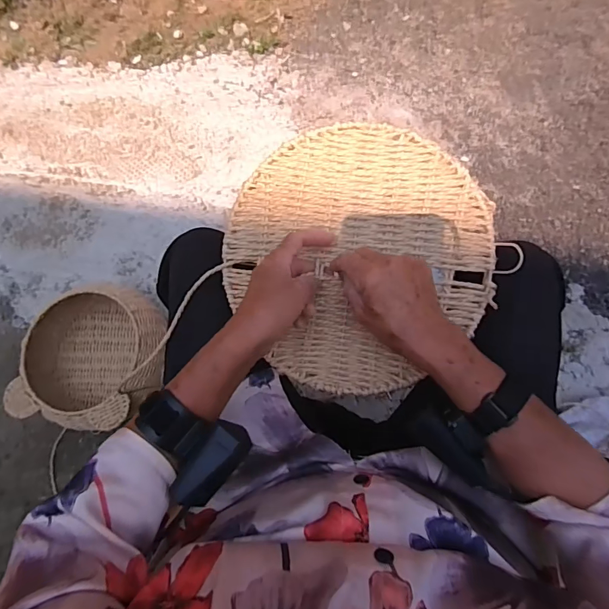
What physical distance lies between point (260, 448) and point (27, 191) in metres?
1.154

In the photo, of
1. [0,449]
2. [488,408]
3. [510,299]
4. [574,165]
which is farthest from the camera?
[574,165]

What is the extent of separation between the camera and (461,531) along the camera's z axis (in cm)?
31.2

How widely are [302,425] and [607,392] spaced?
0.792 m

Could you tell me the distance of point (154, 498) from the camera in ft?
1.089

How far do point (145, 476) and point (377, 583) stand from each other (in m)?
0.189

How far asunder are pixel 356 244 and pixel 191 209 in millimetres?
781

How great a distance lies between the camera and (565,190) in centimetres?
110.1

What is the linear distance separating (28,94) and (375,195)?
142.5 cm

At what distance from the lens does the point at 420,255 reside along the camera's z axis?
1.434ft

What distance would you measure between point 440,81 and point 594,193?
552mm

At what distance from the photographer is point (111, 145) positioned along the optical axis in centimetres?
123.8

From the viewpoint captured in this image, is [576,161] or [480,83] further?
[480,83]

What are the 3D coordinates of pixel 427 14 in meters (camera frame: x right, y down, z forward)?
(0.406, -0.957, 1.388)

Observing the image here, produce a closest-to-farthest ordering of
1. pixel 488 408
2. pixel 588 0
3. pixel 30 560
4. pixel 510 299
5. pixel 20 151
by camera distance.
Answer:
pixel 30 560 → pixel 488 408 → pixel 510 299 → pixel 20 151 → pixel 588 0

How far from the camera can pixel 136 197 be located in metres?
1.152

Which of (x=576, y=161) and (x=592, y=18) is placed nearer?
(x=576, y=161)

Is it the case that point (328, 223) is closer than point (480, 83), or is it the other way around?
point (328, 223)

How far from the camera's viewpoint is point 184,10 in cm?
147.2

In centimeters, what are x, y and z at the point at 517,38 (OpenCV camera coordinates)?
(67.8, -84.5, 133.7)

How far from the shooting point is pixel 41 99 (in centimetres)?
132.7

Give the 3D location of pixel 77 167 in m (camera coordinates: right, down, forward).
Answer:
(-0.655, -0.396, 1.214)

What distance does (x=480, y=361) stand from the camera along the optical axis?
362 millimetres
